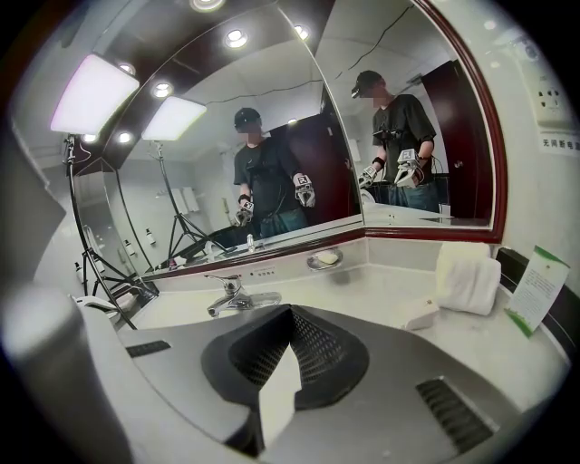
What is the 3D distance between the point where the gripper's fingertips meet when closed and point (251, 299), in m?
0.387

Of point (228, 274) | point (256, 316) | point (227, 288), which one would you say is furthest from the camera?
point (228, 274)

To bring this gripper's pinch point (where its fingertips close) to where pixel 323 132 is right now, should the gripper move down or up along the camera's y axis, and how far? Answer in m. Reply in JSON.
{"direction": "up", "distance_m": 1.267}

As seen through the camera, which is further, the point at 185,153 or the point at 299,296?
the point at 185,153

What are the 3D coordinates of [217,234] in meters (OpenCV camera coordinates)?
(-1.159, -0.009, 2.010)

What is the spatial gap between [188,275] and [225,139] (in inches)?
77.37

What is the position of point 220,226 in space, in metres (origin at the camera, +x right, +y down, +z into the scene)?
(-1.095, -0.135, 1.981)

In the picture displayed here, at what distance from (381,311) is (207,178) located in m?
2.323

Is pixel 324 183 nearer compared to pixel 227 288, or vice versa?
pixel 227 288

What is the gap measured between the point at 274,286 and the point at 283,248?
0.482ft

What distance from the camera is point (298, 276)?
0.469m

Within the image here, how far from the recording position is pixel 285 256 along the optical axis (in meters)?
0.444

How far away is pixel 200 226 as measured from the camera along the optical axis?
1.767m

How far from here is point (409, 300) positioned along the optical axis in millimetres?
241

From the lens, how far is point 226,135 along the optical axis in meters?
1.574

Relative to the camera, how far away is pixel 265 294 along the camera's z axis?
44.2cm

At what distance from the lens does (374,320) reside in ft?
0.791

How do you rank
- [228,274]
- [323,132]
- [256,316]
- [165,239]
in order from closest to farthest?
[256,316]
[228,274]
[165,239]
[323,132]

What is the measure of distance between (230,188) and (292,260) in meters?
1.790

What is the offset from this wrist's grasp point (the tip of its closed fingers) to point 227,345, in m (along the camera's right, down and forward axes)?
(-0.022, -0.002, -0.058)

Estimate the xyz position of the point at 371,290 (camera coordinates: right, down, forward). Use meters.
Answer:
(0.213, 0.148, 0.320)

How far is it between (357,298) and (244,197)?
981mm

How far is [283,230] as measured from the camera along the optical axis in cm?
111.6

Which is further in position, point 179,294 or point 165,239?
point 165,239

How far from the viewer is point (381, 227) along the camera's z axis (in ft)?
1.145

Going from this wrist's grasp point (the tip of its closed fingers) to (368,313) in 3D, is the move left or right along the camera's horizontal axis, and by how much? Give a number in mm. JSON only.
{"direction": "right", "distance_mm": 184}

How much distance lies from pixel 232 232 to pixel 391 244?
2087 mm
